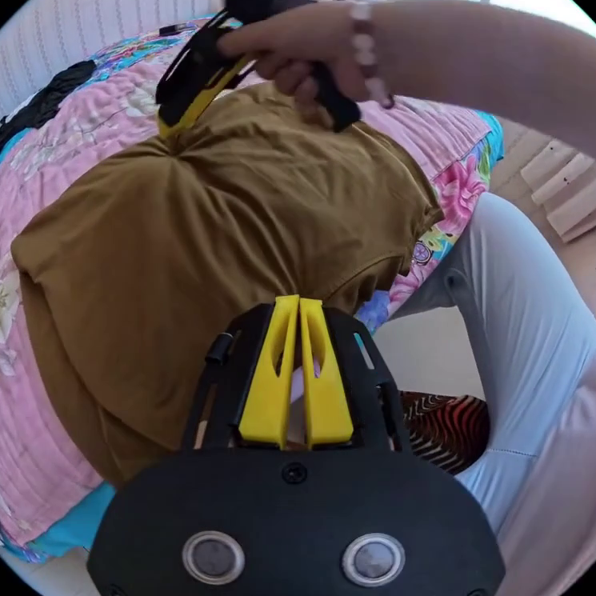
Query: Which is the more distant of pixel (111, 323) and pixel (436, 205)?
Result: Pixel (436, 205)
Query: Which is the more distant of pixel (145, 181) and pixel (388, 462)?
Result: Pixel (145, 181)
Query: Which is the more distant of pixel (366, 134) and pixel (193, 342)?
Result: Pixel (366, 134)
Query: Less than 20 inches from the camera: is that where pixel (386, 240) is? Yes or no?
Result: Yes
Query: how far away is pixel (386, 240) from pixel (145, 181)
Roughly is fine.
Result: ~10 inches
